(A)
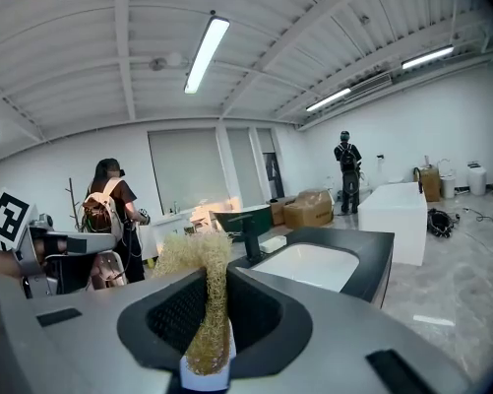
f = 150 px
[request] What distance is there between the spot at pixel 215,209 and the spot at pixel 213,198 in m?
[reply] ~0.26 m
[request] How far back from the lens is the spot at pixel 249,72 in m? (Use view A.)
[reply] I'd say 2.09 m.
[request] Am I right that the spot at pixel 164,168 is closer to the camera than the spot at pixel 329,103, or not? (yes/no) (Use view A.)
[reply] Yes
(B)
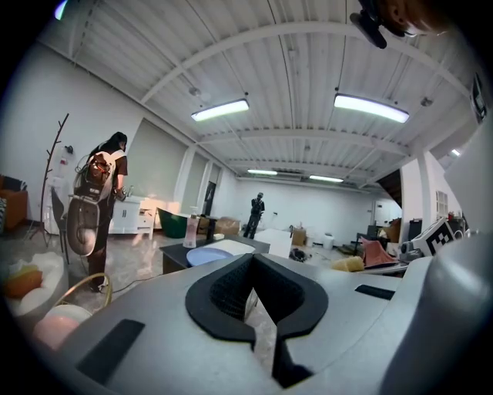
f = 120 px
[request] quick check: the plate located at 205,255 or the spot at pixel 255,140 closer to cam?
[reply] Should be the plate located at 205,255.
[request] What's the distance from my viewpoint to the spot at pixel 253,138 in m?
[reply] I'd estimate 2.57 m.
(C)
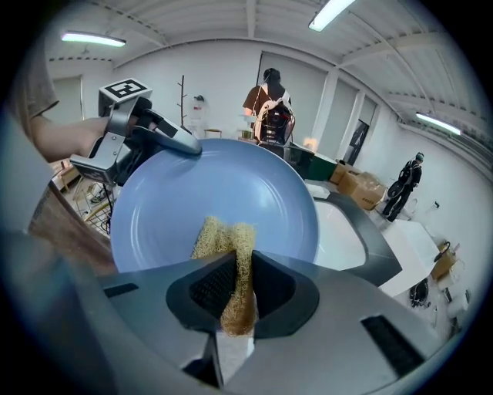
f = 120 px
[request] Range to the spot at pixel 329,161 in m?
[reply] Looks like 2.13 m.
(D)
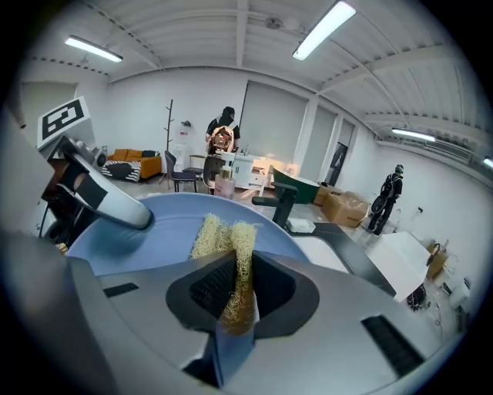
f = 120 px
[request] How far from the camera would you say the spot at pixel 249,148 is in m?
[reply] Maybe 2.65 m.
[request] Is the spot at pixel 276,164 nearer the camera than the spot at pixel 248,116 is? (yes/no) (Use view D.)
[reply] No
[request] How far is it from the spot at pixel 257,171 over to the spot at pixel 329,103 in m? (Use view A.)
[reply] Around 2.83 m.
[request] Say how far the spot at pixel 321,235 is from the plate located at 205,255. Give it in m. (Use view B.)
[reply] The distance is about 4.98 m.
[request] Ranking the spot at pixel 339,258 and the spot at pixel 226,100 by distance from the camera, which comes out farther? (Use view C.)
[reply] The spot at pixel 226,100 lies farther out.
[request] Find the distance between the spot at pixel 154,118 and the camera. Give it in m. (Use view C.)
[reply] It's roughly 0.12 m from the lens.
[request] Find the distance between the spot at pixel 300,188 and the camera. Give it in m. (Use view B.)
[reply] 4.78 m or so.
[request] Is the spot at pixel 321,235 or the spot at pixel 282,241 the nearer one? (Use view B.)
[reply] Pretty sure it's the spot at pixel 282,241.
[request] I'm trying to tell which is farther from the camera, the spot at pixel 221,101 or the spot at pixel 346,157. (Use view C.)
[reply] That would be the spot at pixel 346,157.
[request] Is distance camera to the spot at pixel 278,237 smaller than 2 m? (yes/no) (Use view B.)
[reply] No
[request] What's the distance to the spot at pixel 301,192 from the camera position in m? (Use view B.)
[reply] Roughly 4.75 m from the viewpoint.
